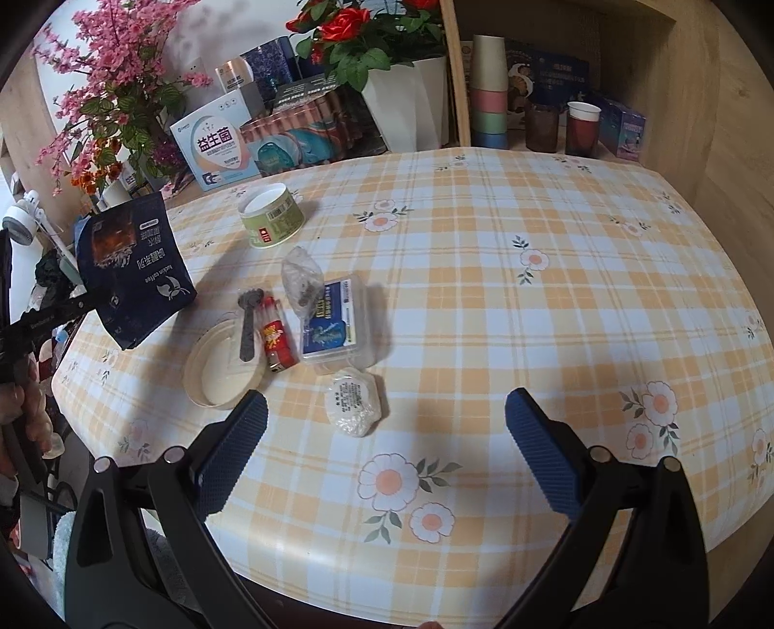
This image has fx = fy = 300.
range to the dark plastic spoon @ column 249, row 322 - 24.8 cm.
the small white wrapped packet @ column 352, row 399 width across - 3.6 cm.
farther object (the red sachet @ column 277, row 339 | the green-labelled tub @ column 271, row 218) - The green-labelled tub.
